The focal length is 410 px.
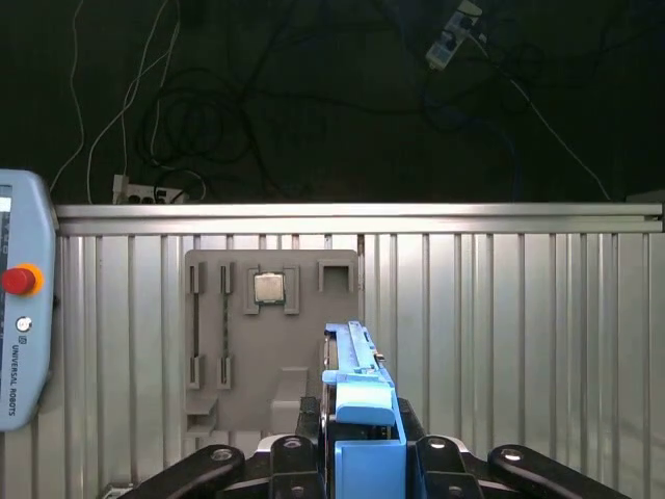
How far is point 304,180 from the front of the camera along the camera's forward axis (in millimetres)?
1333

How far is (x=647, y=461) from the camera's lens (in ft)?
1.684

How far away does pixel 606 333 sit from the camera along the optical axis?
1.682 ft

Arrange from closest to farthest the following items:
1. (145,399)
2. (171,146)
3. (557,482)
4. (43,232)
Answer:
(557,482)
(43,232)
(145,399)
(171,146)

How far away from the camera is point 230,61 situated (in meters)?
1.325

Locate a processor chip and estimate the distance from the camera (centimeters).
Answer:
(269, 288), 47.9 centimeters

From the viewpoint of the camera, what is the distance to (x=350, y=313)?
19.52 inches

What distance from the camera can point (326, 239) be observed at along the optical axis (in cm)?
50.6

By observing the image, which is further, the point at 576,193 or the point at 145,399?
the point at 576,193

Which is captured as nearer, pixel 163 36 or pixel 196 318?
pixel 196 318

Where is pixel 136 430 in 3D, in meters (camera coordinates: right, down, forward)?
(-0.240, 0.215, 0.498)

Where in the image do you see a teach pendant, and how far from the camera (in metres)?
(21, 313), 0.458 metres

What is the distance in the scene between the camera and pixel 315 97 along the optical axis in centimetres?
133.2

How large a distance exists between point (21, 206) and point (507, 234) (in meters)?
0.571

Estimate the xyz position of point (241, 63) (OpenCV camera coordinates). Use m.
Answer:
(-0.296, -0.620, 1.326)

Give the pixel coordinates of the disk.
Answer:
(357, 401)

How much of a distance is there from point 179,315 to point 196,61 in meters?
1.113

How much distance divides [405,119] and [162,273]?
106.4 centimetres

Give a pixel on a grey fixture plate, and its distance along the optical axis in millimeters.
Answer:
[271,338], 491 millimeters

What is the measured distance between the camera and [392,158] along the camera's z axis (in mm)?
1343

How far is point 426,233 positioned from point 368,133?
91.1cm
